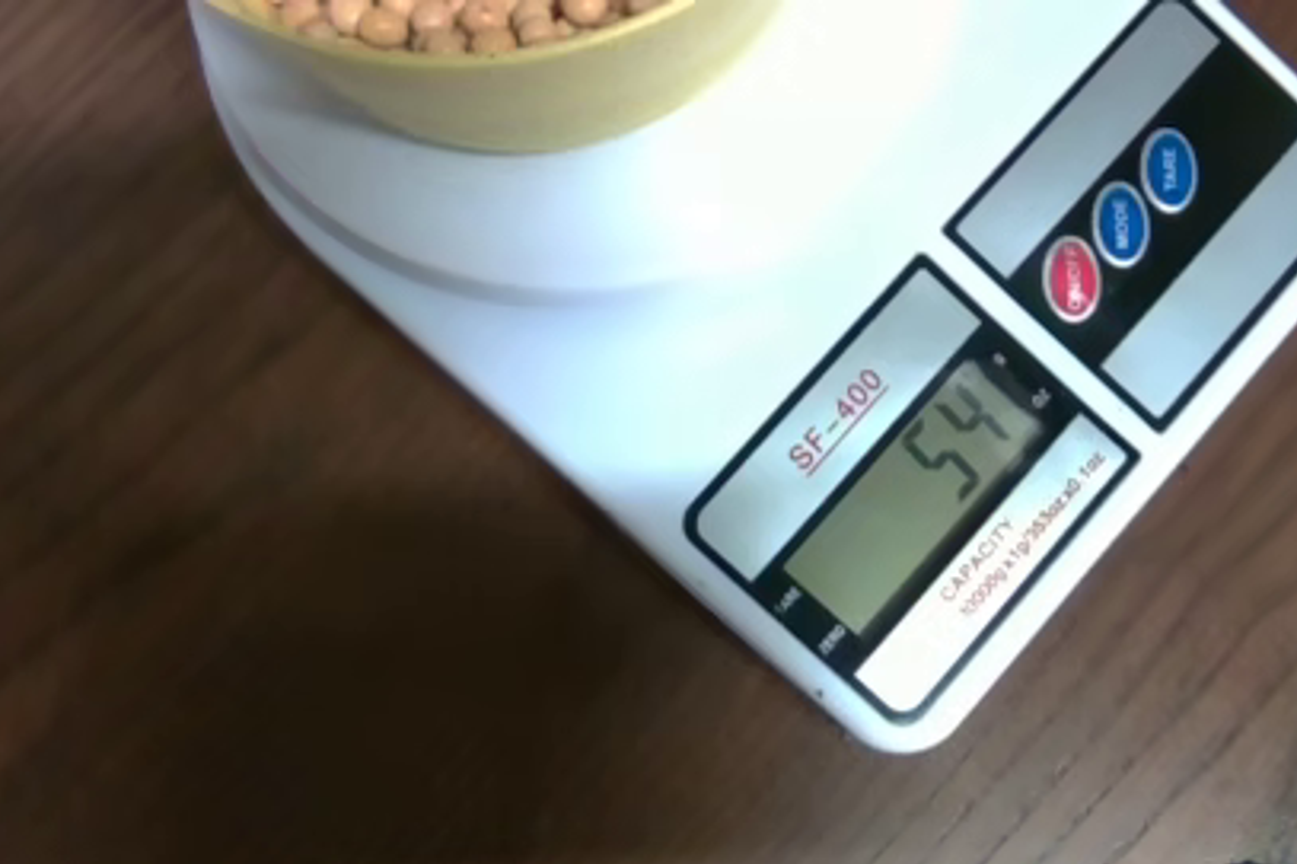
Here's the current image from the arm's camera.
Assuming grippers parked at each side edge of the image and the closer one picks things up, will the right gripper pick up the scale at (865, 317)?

yes

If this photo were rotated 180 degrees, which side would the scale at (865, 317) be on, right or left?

left

